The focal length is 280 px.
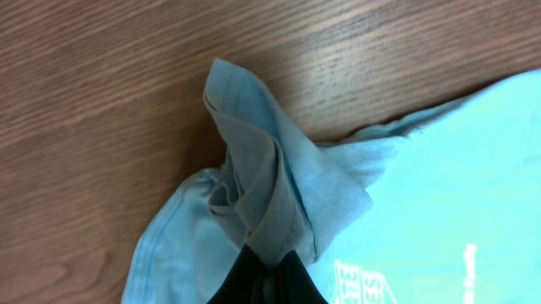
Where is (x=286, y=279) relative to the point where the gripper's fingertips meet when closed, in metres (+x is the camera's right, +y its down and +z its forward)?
(0.005, -0.004, -0.031)

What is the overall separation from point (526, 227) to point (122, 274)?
272mm

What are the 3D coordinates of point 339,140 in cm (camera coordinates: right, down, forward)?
(4.1, -0.7, 16.6)

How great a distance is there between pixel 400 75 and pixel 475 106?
0.046m

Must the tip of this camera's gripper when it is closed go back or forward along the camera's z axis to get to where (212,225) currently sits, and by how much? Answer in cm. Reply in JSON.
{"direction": "forward", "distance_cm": 8.0}

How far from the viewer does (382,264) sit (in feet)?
0.593

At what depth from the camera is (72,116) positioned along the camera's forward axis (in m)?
0.171

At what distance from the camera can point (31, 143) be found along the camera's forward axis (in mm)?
176

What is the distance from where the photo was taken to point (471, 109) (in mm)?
154

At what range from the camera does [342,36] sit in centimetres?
15.1

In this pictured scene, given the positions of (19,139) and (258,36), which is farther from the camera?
(19,139)

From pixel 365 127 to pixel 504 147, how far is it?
3.22 inches

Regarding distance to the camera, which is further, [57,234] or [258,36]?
[57,234]

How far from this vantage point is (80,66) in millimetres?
162

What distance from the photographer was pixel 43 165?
180 millimetres

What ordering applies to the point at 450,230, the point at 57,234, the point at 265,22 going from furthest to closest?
the point at 57,234 > the point at 450,230 > the point at 265,22

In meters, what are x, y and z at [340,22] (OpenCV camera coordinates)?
(0.038, -0.071, 0.150)

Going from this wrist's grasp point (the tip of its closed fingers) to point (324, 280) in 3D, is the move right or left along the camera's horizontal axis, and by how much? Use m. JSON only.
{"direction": "right", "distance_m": 0.036}

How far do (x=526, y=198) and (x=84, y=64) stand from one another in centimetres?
27.9

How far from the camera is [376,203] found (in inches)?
6.69

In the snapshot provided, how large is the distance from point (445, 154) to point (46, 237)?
10.73 inches

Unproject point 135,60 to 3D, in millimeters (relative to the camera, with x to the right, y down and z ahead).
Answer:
(-80, -54, 160)

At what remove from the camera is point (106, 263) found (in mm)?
197

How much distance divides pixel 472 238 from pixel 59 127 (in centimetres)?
27.2

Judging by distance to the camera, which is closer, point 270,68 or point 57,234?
point 270,68

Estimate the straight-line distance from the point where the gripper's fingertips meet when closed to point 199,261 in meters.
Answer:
0.105

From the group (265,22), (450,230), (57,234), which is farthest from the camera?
(57,234)
